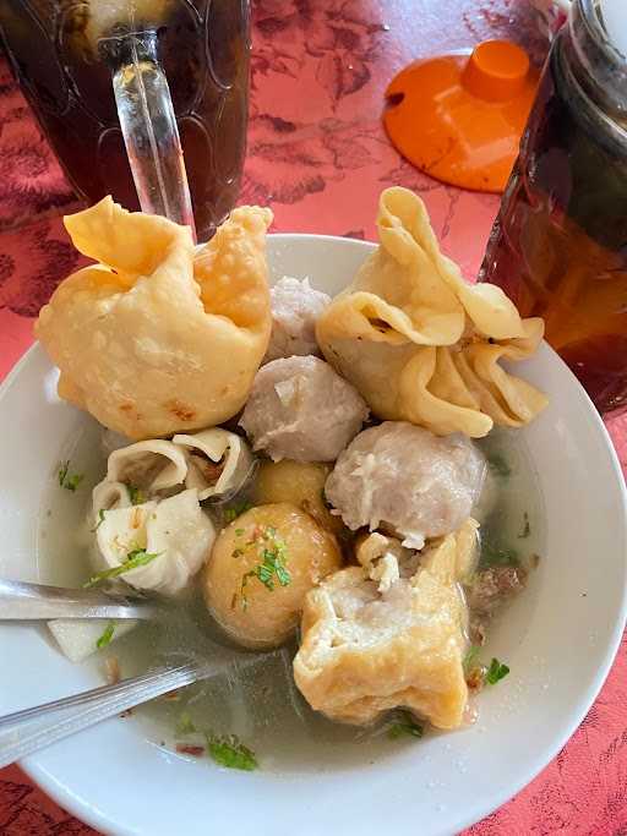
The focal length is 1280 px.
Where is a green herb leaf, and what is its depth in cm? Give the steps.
Location: (124, 567)
Opposite edges: (83, 585), (162, 552)
Size in pixels = √((162 - 83)² + (585 - 552)²) = 86 px
True size ≈ 2.7 cm
Distance = focal length × true size / size in pixels = 1280 × 2.7 / 86 = 40.2 cm
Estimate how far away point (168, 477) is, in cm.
42.8
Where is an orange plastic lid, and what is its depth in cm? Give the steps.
Location: (463, 114)
Opposite edges: (404, 156), (530, 66)
Size in pixels = √((530 - 404)² + (156 - 66)²) = 155 px
True size ≈ 6.9 cm
Distance = focal length × true size / size in pixels = 1280 × 6.9 / 155 = 57.0 cm
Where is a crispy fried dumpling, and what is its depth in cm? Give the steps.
Location: (429, 334)
Opposite edges: (367, 258), (505, 425)
Size in pixels = √((505 - 367)² + (425 - 258)²) = 217 px
True size ≈ 7.1 cm
Distance = focal length × true size / size in pixels = 1280 × 7.1 / 217 = 41.9 cm
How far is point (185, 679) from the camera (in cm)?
42.0
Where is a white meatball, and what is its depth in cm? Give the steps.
Location: (407, 481)
Opposite edges: (326, 484), (483, 480)
Size in pixels = √((483 - 326)² + (484 - 480)²) = 157 px
True size ≈ 5.1 cm
Distance = focal length × true size / size in pixels = 1280 × 5.1 / 157 = 41.6 cm
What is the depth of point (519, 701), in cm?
39.1
